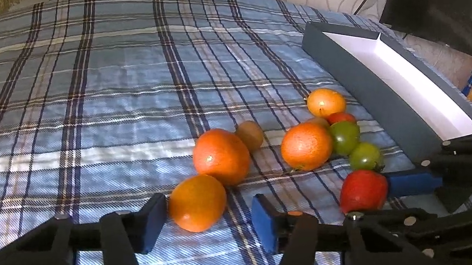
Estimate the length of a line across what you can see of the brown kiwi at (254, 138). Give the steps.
Physical size ≈ 2.4 cm
Opposite edges: (242, 122), (261, 147)
Apparent size = √((261 − 242)² + (147 − 122)²) = 31 px
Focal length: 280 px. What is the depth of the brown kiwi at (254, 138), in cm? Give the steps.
Depth = focal length × physical size ÷ apparent size = 280 × 2.4 ÷ 31 = 21.7 cm
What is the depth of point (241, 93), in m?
0.273
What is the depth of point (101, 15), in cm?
36.5
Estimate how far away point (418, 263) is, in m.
0.054
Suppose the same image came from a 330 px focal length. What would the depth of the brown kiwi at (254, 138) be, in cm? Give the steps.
Depth = focal length × physical size ÷ apparent size = 330 × 2.4 ÷ 31 = 25.5 cm
